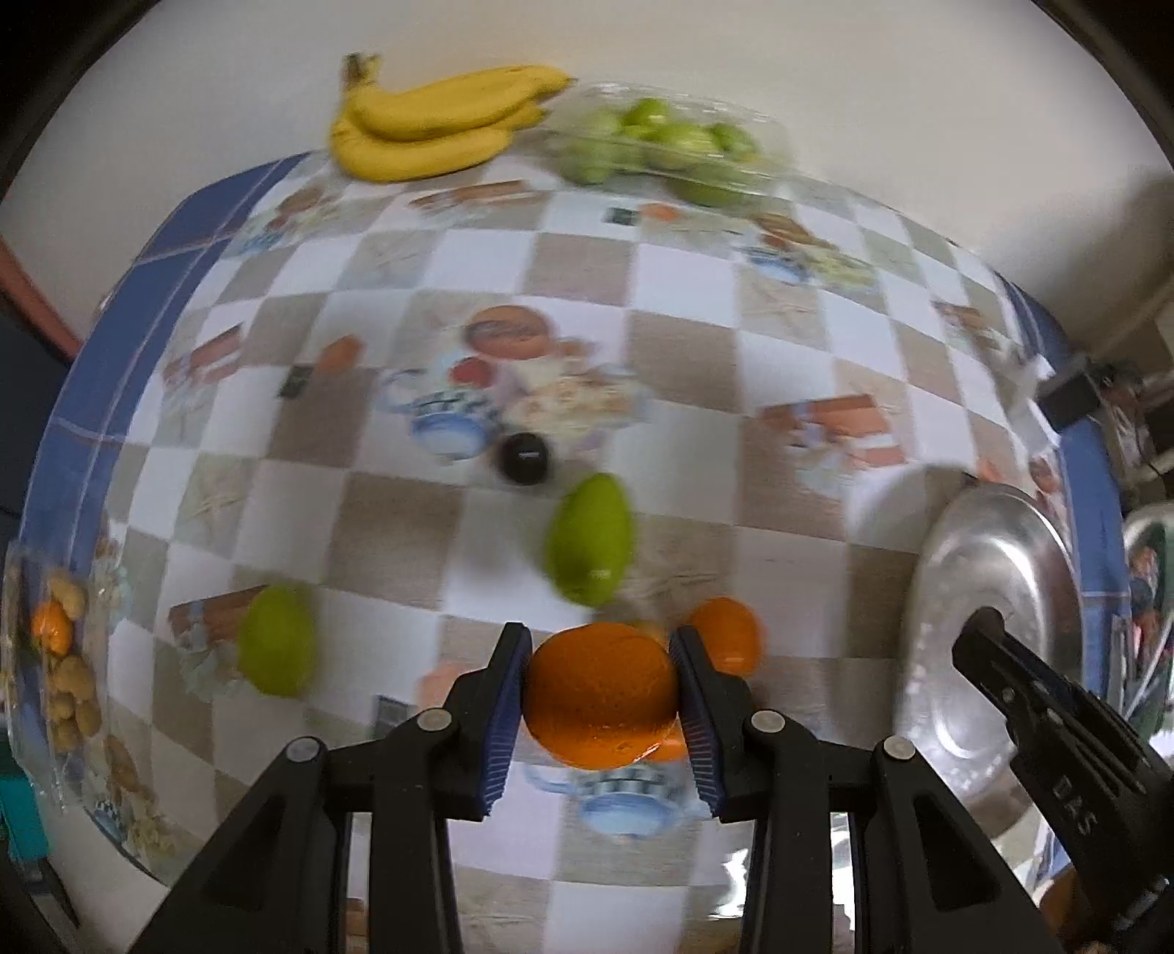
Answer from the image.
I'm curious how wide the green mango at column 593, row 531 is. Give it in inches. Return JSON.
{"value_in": 1.4}

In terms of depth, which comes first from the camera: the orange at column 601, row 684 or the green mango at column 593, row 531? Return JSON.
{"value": "orange"}

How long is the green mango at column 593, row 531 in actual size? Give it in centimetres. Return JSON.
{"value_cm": 5.3}

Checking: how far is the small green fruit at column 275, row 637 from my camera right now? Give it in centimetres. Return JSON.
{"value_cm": 15.7}

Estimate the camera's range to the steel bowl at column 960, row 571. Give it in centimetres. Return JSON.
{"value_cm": 21.6}

